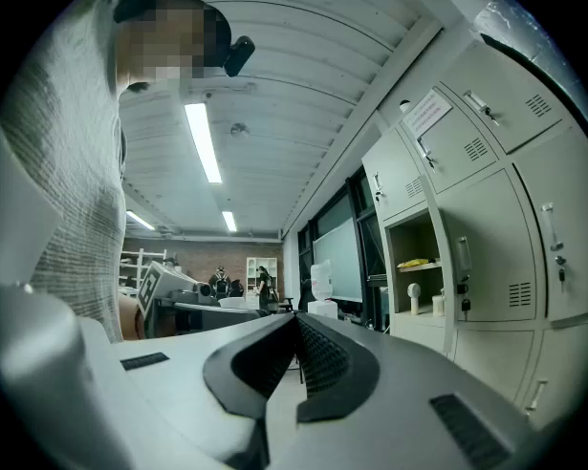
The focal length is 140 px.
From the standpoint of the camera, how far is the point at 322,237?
3.098 metres

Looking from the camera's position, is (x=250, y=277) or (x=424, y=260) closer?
(x=424, y=260)

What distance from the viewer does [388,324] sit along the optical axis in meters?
1.430

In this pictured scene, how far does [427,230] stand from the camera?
0.725 metres

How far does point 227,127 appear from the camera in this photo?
1.495 metres

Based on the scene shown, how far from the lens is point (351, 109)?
1323mm

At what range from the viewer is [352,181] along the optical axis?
2072 millimetres

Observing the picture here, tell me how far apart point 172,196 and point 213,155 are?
2.080 metres

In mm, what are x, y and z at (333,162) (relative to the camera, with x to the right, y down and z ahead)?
(558, -1043, 1930)

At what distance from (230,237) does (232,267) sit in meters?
0.963

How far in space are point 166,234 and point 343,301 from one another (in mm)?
5507

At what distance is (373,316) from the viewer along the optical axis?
154.0cm

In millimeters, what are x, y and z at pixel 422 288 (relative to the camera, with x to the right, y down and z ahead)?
(773, 316, 668)

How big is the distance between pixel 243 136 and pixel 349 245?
2.019 m

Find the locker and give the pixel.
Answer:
[416,270]

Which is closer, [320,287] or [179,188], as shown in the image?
[320,287]

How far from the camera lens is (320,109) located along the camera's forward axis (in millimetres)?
1361

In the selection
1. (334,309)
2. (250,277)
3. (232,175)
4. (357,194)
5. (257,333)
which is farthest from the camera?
(250,277)
